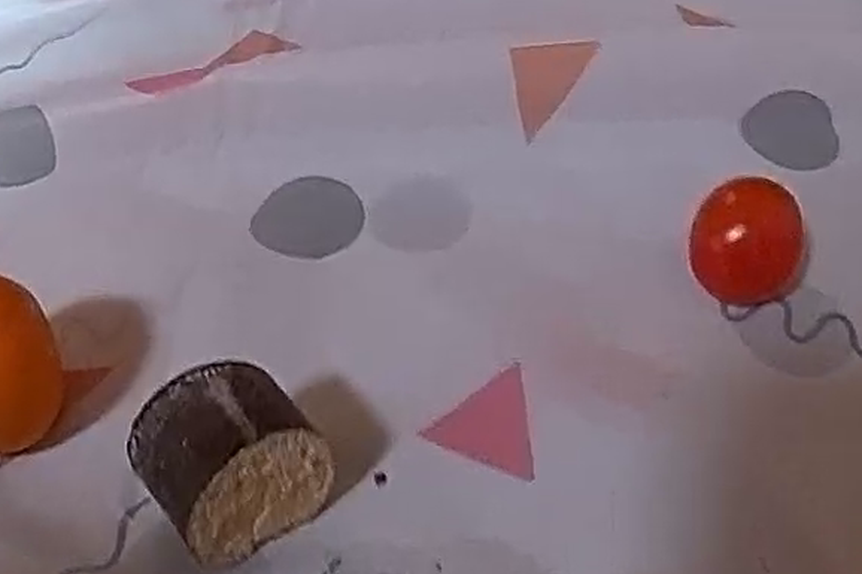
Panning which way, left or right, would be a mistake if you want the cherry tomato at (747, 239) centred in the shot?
left
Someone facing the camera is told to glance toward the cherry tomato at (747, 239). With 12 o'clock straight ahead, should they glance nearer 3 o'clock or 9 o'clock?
9 o'clock
